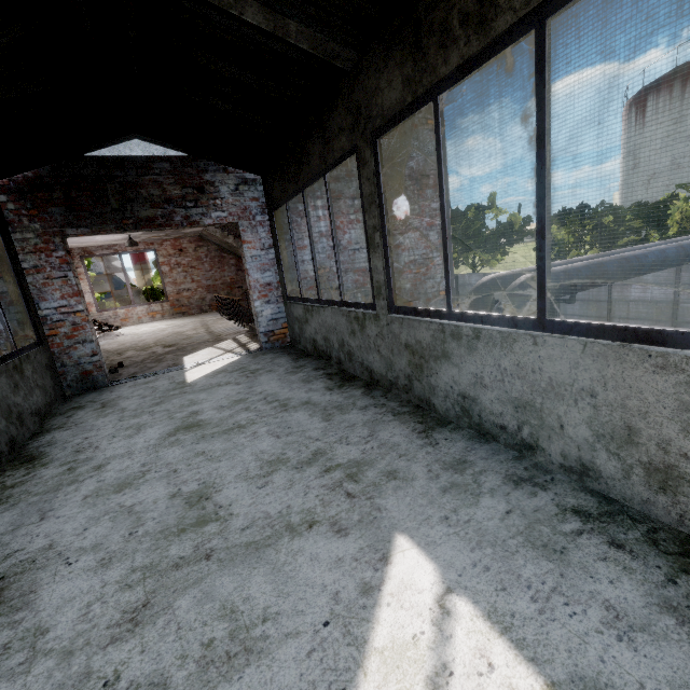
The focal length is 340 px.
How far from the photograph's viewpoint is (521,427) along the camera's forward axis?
217cm

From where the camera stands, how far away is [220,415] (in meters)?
3.52

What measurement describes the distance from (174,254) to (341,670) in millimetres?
15758

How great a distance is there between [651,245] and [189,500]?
12.2m

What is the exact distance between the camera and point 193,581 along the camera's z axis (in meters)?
1.61

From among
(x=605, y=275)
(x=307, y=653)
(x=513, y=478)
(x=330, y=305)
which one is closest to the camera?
(x=307, y=653)

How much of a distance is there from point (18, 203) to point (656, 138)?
313 feet

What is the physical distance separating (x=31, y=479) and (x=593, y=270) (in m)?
8.68

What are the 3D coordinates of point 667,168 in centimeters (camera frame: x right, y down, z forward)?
(5964, -3256, 6372)

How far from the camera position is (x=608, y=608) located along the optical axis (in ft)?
4.11

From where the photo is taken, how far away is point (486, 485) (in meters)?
1.97

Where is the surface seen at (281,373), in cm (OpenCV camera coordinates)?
(-85, 39, 466)

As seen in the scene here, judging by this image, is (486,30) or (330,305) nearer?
(486,30)

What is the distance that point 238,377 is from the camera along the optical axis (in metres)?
4.74

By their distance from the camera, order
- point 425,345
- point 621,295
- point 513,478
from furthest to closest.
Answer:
1. point 621,295
2. point 425,345
3. point 513,478

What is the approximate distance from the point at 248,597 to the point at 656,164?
9507 cm

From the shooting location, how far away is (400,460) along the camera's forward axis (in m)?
2.32

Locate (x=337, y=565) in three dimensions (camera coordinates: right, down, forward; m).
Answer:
(-0.03, 1.01, 1.59)

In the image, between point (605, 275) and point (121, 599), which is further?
point (605, 275)

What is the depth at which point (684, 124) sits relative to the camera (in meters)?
60.2

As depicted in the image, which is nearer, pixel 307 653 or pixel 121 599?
pixel 307 653

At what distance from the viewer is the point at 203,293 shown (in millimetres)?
15094

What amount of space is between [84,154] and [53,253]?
1418 millimetres
